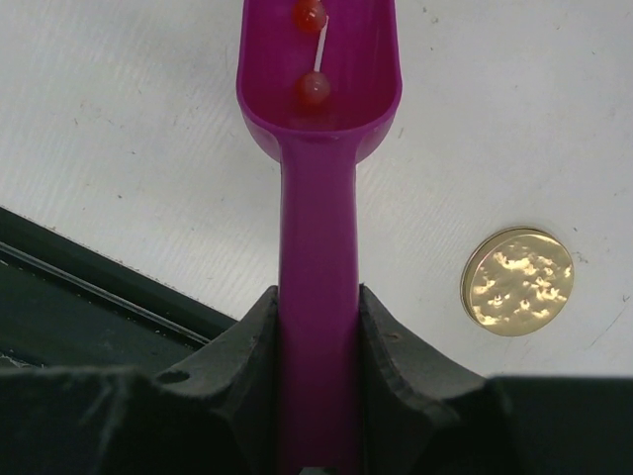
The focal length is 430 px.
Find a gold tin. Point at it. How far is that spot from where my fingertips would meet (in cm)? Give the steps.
Where the fingertips would meet: pixel (319, 292), depth ≈ 14.9 cm
Gold tin: pixel (515, 287), depth ≈ 32.2 cm
Forward = object depth − fingertip depth = 32.2 − 14.9 = 17.3 cm
Right of the fingertips ≈ 14.7 cm
Down from the fingertips ≈ 1.7 cm
Distance = √(forward² + right² + down²) = √(17.3² + 14.7² + 1.7²) = 22.8 cm
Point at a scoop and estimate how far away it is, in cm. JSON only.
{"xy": [317, 139], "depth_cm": 13.5}
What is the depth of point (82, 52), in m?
0.246
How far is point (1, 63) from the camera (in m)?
0.242
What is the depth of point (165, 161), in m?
0.269
